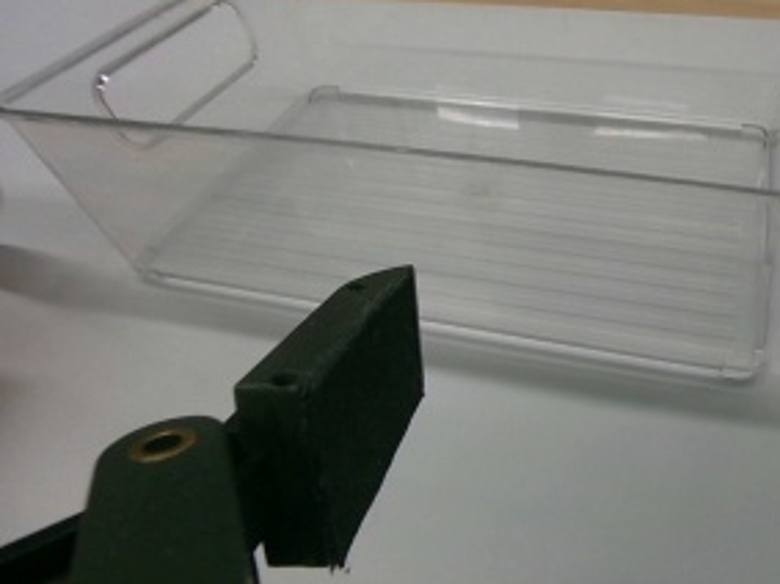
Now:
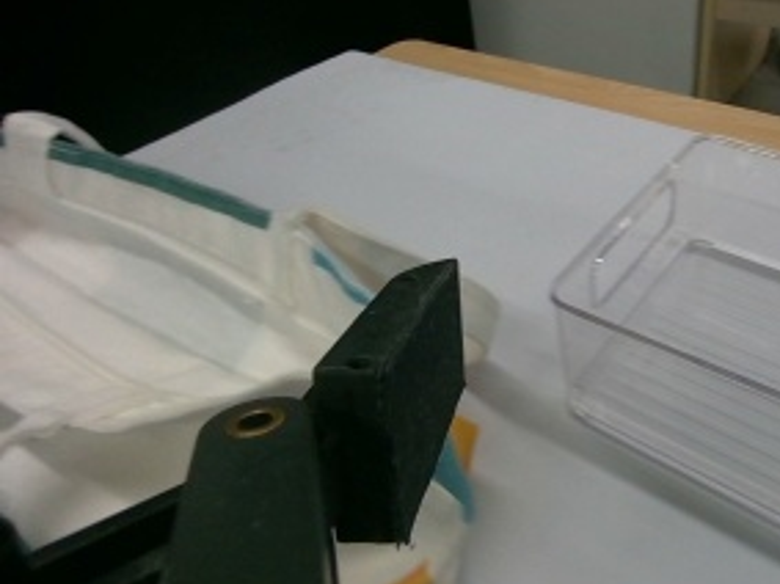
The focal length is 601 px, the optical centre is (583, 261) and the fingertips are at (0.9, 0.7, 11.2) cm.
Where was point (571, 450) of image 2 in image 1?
[139, 316]
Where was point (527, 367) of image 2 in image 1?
[90, 248]
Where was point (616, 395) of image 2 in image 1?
[214, 251]
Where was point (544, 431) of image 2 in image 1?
[103, 305]
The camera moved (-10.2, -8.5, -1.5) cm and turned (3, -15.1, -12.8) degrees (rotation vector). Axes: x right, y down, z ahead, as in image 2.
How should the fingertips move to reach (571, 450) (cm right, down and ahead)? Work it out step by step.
Same point in image 1: (139, 316)
Lens distortion: small
Without the rotation = (139, 316) rotated by (-3, 15.1, 12.8) degrees = (342, 268)
Parallax in x = 342 - 571 = -229 px
Pixels from centre = 342 - 583 = -241 px
Depth = (focal length * move right - pixels from centre * move ahead) / parallax = (601 * (-10.2) - (-241) * (-1.5)) / (-229) = (-6130.2 - 361.5) / (-229) = -6491.7 / (-229) = 28.3 cm
Right of the camera = (x - centre x) * depth / focal length = (571 - 583) * 28.3 / 601 = -0.6 cm
Down from the camera = (y - centre y) * depth / focal length = (450 - 261) * 28.3 / 601 = 8.9 cm
Offset = (right, down, depth) - fingertips = (-0.6, 8.9, 28.3) - (0.9, 0.7, 11.2) = (-1.5, 8.2, 17.1) cm
Between the fingers? no
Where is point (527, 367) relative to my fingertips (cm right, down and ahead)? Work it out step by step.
Same point in image 1: (90, 248)
Lens distortion: small
Without the rotation = (90, 248) rotated by (-3, 15.1, 12.8) degrees = (321, 203)
Parallax in x = 321 - 527 = -206 px
Pixels from centre = 321 - 583 = -262 px
Depth = (focal length * move right - pixels from centre * move ahead) / parallax = (601 * (-10.2) - (-262) * (-1.5)) / (-206) = (-6130.2 - 393) / (-206) = -6523.2 / (-206) = 31.7 cm
Right of the camera = (x - centre x) * depth / focal length = (527 - 583) * 31.7 / 601 = -3.0 cm
Down from the camera = (y - centre y) * depth / focal length = (367 - 261) * 31.7 / 601 = 5.6 cm
Offset = (right, down, depth) - fingertips = (-3.0, 5.6, 31.7) - (0.9, 0.7, 11.2) = (-3.9, 4.9, 20.5) cm
Between the fingers? no
